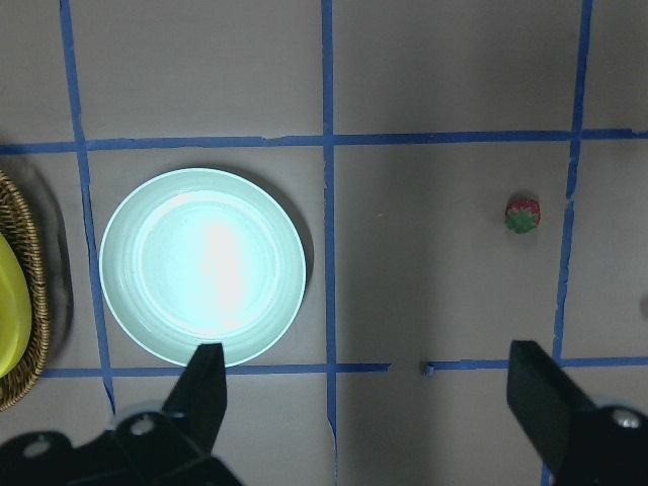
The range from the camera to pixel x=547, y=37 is 43.7 centimetres.
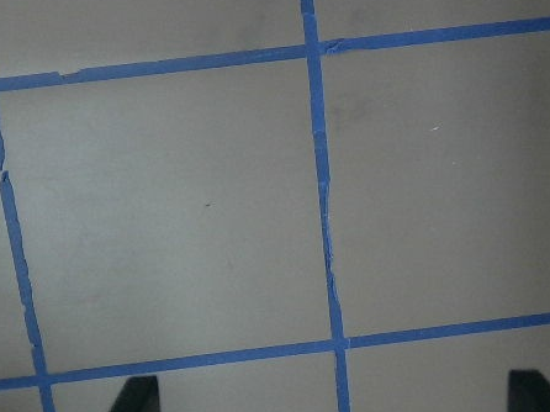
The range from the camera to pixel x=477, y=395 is 49.4 centimetres.
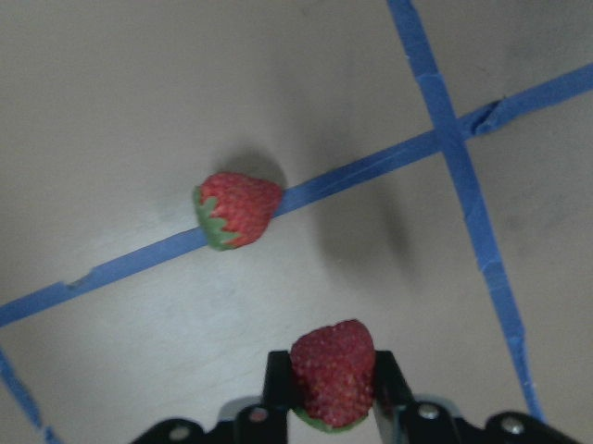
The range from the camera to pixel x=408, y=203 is 19.1 centimetres.
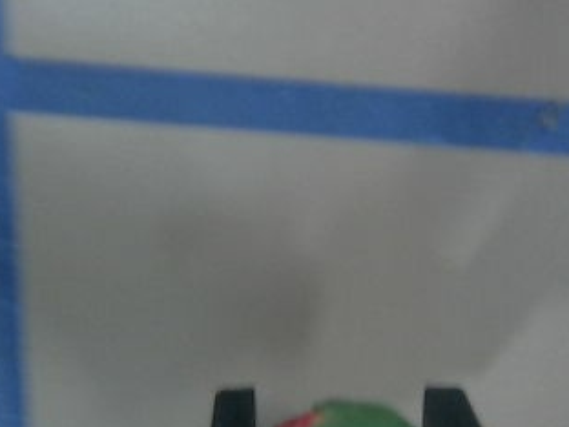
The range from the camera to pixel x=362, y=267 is 16.4 centimetres.
